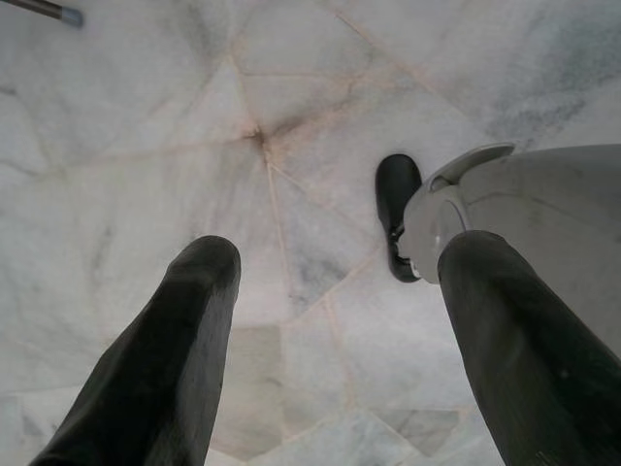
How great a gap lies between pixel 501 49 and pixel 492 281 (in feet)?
1.88

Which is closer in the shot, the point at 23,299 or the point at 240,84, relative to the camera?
the point at 240,84

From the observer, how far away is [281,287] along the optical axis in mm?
627

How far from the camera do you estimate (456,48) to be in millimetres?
540

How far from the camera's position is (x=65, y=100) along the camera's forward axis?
2.035ft

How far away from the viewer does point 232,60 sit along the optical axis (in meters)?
0.58

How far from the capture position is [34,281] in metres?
0.68

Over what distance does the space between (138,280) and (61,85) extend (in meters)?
0.33

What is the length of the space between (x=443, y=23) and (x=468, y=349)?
22.36 inches

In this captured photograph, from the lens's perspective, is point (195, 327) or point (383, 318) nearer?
point (195, 327)

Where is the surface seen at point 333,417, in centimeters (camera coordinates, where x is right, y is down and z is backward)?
(3.5, 30.9, -65.4)

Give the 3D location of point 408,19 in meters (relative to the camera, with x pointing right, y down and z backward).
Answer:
(0.134, -0.296, -0.540)

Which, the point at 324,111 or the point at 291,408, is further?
the point at 291,408

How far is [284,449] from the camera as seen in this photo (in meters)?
0.68

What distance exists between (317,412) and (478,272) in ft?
2.11

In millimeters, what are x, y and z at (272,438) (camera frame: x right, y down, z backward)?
(-70, 355, -676)

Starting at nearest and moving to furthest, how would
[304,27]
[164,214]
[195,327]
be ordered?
[195,327] → [304,27] → [164,214]

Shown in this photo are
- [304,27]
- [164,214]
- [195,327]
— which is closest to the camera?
[195,327]

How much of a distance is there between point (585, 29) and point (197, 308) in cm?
66.1

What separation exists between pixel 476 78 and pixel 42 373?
34.95 inches

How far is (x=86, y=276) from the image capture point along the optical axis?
2.191 feet

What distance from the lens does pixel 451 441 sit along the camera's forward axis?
63.6 centimetres

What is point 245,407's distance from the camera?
0.67 metres
